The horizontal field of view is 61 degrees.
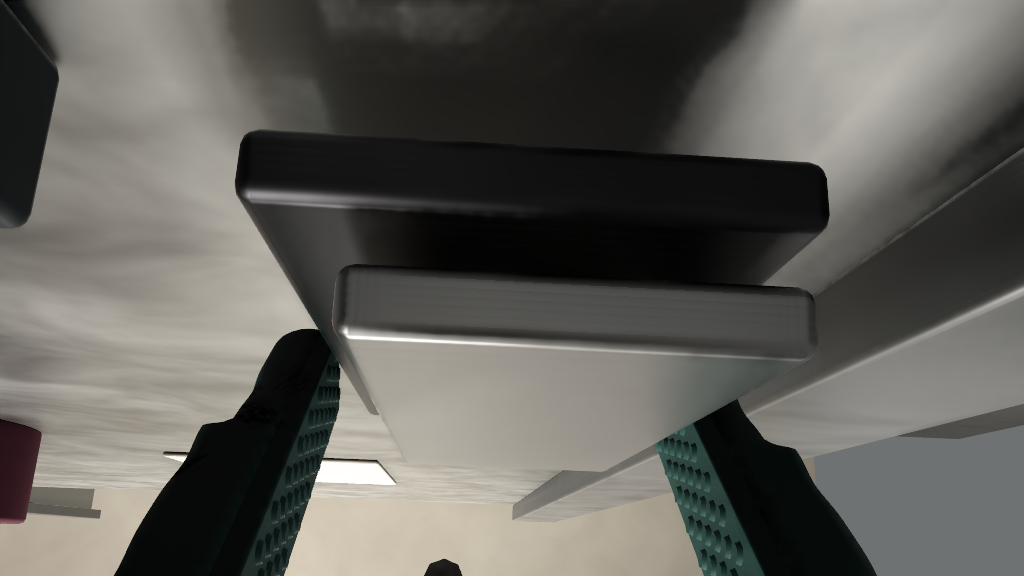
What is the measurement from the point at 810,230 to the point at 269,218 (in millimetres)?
55

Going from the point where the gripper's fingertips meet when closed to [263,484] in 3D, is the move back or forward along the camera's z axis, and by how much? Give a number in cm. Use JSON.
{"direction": "back", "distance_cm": 5.4}

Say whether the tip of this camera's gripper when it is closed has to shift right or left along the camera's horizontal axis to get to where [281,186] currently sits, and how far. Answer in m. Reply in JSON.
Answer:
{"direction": "left", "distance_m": 0.019}

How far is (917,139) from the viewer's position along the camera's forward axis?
10.7cm

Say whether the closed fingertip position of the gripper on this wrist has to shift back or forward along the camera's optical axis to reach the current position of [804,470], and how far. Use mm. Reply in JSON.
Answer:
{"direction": "back", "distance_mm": 43}

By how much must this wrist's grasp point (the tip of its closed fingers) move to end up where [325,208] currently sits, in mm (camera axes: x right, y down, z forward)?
(-15, -25, -82)

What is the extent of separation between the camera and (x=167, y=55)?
0.308 ft

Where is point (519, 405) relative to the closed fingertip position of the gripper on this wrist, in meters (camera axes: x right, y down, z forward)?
(0.004, -0.001, -0.047)

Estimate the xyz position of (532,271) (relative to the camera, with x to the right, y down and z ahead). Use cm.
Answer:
(0.2, -0.2, 10.2)

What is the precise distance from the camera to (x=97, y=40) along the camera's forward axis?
92 mm

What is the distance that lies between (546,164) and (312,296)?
0.144ft

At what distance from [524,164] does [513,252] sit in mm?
13

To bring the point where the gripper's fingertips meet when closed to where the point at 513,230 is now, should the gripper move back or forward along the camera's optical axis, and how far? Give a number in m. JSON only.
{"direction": "back", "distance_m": 0.079}

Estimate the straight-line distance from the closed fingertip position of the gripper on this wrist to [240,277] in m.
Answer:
0.055

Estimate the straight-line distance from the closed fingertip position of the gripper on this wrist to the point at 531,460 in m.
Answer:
0.031

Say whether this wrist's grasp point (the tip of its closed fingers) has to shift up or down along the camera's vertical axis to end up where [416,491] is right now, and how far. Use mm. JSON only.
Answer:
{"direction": "down", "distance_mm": 176}

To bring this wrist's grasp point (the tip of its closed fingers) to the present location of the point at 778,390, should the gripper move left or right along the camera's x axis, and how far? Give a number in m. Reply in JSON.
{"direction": "right", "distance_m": 0.059}

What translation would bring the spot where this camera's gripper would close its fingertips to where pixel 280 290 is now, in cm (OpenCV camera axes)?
(-4.5, -1.7, 1.2)

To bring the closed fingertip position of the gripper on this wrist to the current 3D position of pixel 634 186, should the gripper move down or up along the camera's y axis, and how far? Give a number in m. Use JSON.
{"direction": "up", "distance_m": 0.028}

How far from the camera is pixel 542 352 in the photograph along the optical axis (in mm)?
89
